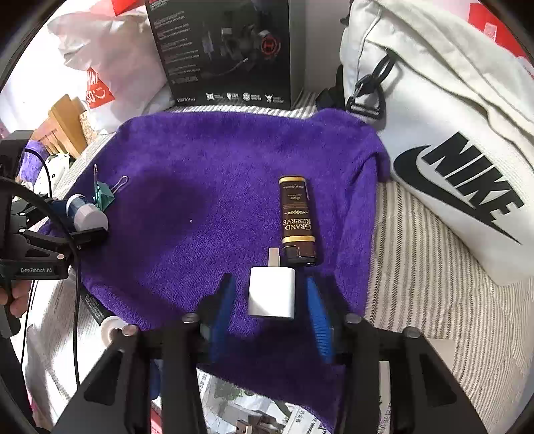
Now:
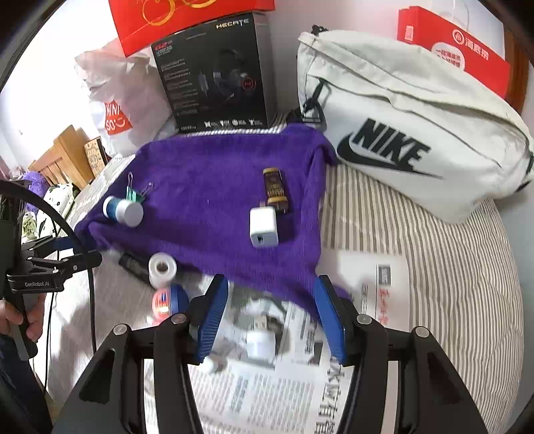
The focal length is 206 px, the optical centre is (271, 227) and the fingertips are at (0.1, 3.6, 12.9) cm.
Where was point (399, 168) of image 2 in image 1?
[477, 216]
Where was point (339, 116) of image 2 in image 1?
[412, 115]
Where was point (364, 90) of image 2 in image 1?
[452, 87]
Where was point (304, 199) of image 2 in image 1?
[343, 247]
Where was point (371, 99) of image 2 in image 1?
[462, 104]
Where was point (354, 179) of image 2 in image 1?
[408, 207]
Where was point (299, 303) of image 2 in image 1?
[311, 411]
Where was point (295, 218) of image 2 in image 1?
[324, 273]
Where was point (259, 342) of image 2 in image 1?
out of view
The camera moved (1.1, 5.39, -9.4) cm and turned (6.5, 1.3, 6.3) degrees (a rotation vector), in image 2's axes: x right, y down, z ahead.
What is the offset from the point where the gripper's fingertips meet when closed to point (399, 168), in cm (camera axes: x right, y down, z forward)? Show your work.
Same point in image 1: (477, 216)
Lens distortion: too large to triangulate
Depth: about 20.4 cm
Right of the camera: about 15.3 cm
Down from the camera: about -7.0 cm
From the fingertips = (right, down, depth) - fingertips = (15.3, -7.0, 20.4) - (0.1, 3.6, 12.9) = (15.2, -10.6, 7.5) cm
Would the fingertips close on that exact spot? no
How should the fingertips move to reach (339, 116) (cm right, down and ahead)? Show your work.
Same point in image 1: (412, 115)
Lens distortion: too large to triangulate
Depth: about 21.6 cm
Right of the camera: about 8.4 cm
Down from the camera: about -13.6 cm
From the fingertips = (right, down, depth) - fingertips = (8.4, -13.6, 21.6) - (0.1, 3.6, 12.9) = (8.3, -17.2, 8.7) cm
Would the fingertips close on that exact spot? no
